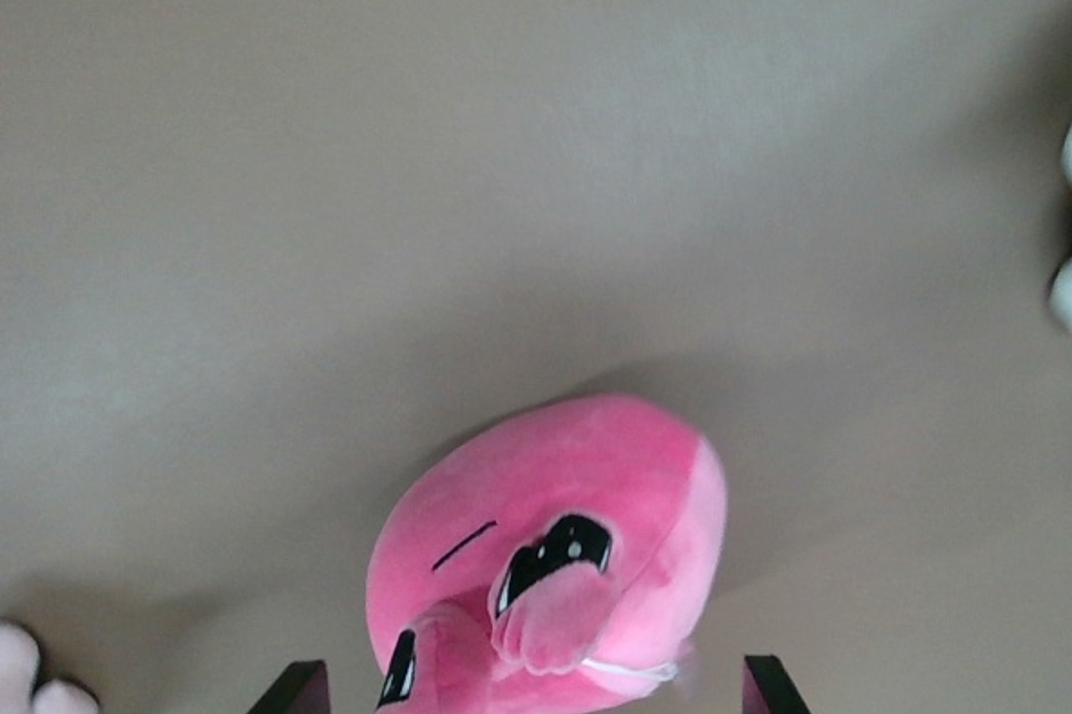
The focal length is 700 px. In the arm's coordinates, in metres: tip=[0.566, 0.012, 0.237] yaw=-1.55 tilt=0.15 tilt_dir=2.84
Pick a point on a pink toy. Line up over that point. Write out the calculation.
Pink toy: at (542, 575)
Going straight down, the gripper lands at: (559, 534)
Offset right in the picture ~ -0.004 m
Offset up in the picture ~ -0.008 m
Picture right, in the arm's axes = (cos(yaw), sin(yaw)) = (cos(-1.55), sin(-1.55)) = (0.021, -1.000)
Picture up, in the arm's axes = (-sin(yaw), cos(yaw)) = (1.000, 0.021)
Move = offset right * picture right + offset up * picture up = -0.004 * (0.021, -1.000) + (-0.008) * (1.000, 0.021) = (-0.008, 0.004) m
Target = tip + move = (0.566, 0.012) + (-0.008, 0.004) = (0.558, 0.016) m
Length of the move = sqrt((-0.008)**2 + 0.004**2) = 0.009 m
Already lined up (within 0.02 m)? 0.009 < 0.02, so yes
